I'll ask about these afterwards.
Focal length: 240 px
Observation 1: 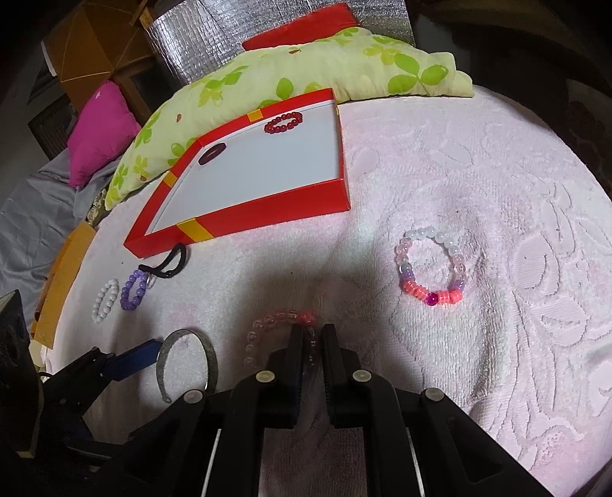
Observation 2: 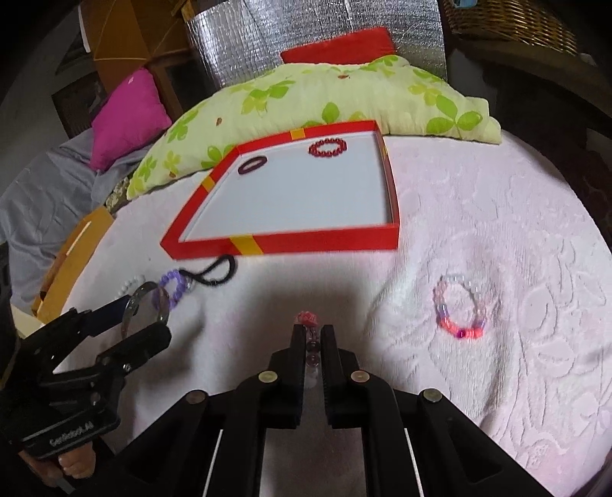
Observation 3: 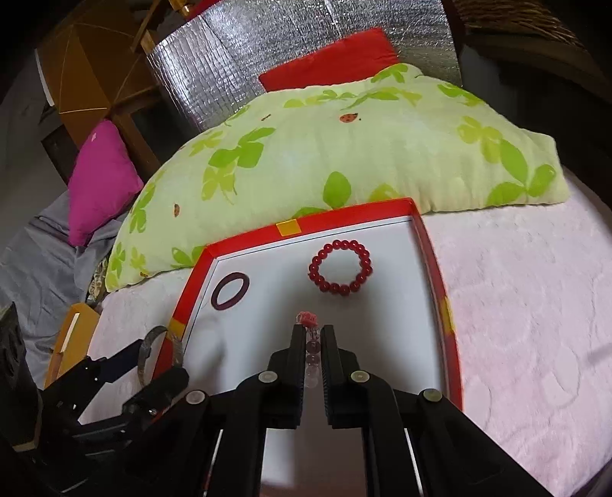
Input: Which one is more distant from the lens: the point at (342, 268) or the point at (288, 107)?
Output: point at (288, 107)
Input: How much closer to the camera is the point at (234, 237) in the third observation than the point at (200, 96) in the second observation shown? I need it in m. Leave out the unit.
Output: 0.500
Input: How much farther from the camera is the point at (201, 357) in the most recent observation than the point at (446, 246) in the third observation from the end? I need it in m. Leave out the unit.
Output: 0.082
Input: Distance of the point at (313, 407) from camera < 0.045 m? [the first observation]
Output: no
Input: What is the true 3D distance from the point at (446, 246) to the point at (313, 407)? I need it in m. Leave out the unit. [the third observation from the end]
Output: 0.126
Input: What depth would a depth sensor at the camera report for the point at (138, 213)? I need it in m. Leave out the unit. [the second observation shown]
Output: 0.428
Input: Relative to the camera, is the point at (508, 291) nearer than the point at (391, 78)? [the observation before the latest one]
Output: yes
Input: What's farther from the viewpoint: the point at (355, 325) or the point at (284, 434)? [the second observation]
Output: point at (355, 325)
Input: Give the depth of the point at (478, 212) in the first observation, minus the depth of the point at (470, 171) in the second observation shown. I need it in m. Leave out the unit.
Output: -0.111
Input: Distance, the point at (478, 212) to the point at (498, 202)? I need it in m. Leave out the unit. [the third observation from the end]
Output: 0.029
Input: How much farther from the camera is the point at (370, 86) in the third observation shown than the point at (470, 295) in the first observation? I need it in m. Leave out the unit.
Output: 0.250
